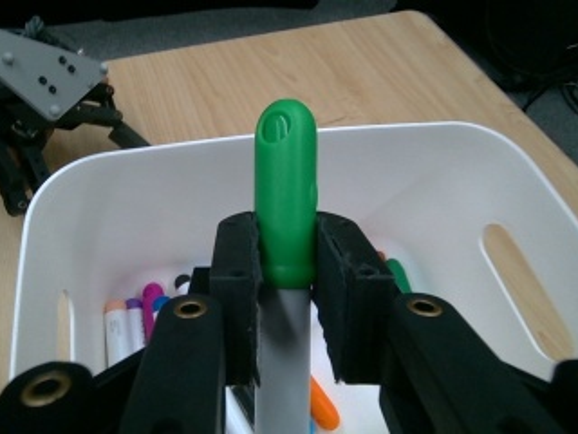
Q1. What's the depth of the spot at pixel (288, 371) in this frame? I need it in cm.
A1. 9.8

Q2. What's the depth to the spot at pixel (559, 46)? I need it in cm.
A2. 139.0

Q3. Estimate the distance between the camera and the spot at pixel (363, 391). I need it in cm.
A3. 28.5

Q4. Can you estimate how far the spot at pixel (237, 114) is from the spot at pixel (463, 103)? I need it in cm.
A4. 27.0

Q5. Does the spot at pixel (463, 103) or the spot at pixel (564, 46) sit farther from the camera?
A5. spot at pixel (564, 46)

Q6. camera to the spot at pixel (237, 114) longer than camera to the spot at pixel (383, 181)? Write 1 for yes and 0 for no.
A6. 1

